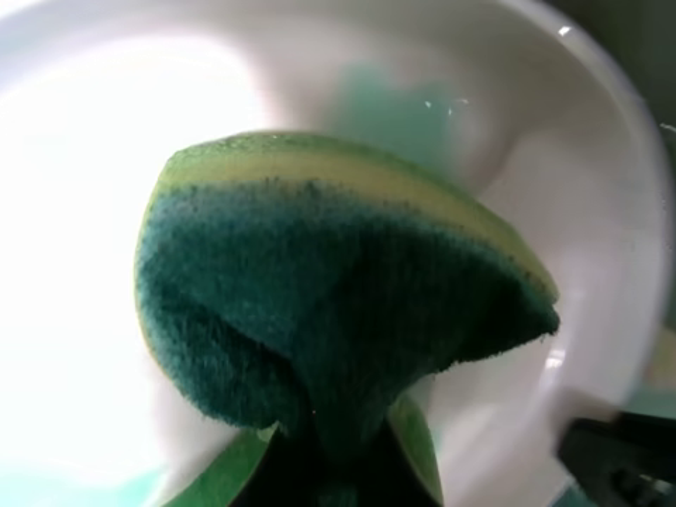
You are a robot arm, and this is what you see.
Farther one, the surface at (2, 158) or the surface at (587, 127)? the surface at (587, 127)
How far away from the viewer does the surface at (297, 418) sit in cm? 8.0 cm
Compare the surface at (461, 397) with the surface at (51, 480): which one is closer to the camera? the surface at (51, 480)
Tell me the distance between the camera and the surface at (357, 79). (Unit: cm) 8.9 cm
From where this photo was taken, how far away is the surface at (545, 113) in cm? 10.5 cm
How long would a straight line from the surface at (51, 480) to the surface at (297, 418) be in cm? 6.6 cm
